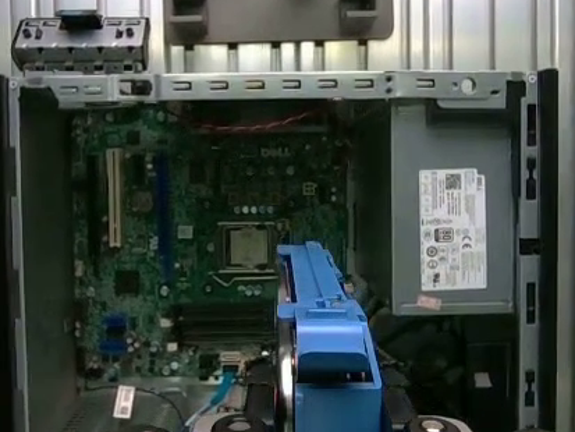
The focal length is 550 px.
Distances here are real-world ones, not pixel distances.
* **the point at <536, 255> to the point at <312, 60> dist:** 260 millimetres
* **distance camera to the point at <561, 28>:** 503 millimetres
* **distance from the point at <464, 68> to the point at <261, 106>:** 251 millimetres
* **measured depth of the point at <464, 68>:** 504 millimetres
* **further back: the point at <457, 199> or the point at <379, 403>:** the point at <457, 199>
